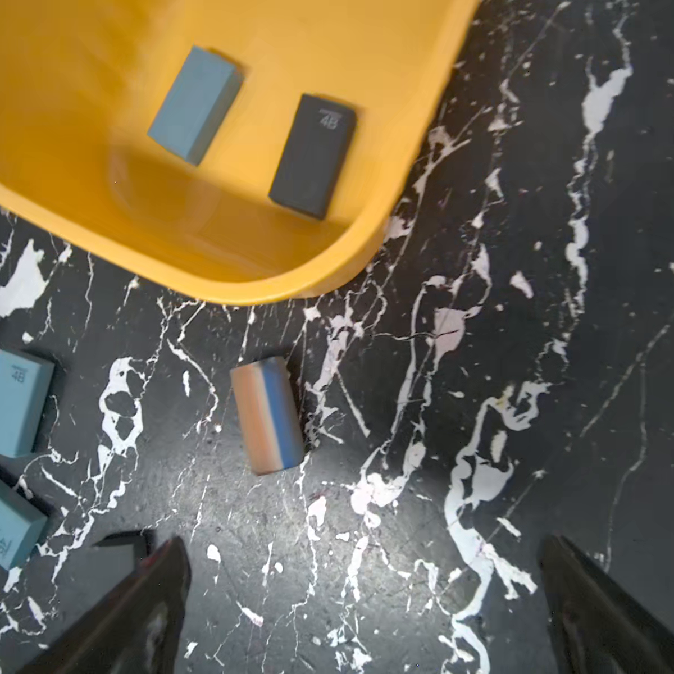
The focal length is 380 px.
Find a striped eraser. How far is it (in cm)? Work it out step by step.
Location: (268, 415)
Edges: (239, 420), (298, 409)
Size in pixels = sqrt((298 - 239)**2 + (420 - 409)**2) = 60 px
Actual size ~ 2.5 cm
Distance from the camera = focal length * actual size / size in pixels = 380 * 2.5 / 60 = 15.8 cm
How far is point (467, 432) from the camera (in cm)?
16.0
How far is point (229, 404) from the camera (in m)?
0.176
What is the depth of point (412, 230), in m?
0.166
